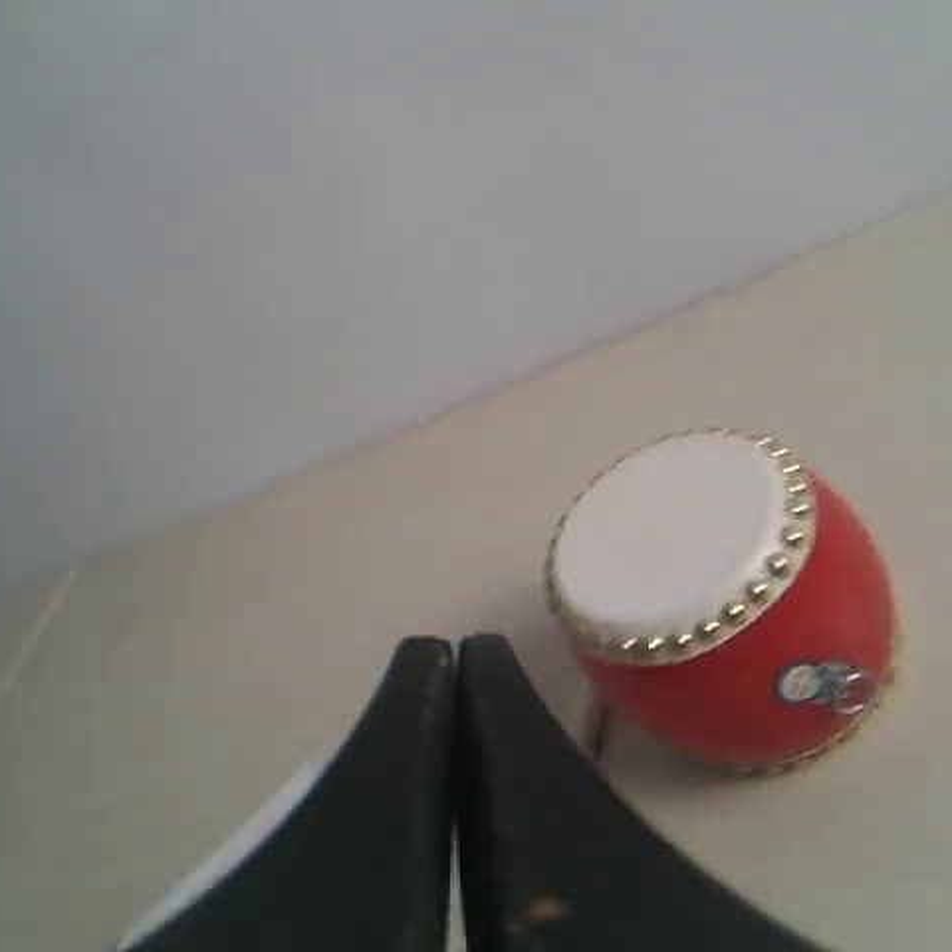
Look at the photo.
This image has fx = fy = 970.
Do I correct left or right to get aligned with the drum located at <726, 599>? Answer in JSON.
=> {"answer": "right"}
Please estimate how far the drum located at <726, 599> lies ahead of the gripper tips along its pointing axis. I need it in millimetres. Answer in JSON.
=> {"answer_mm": 218}
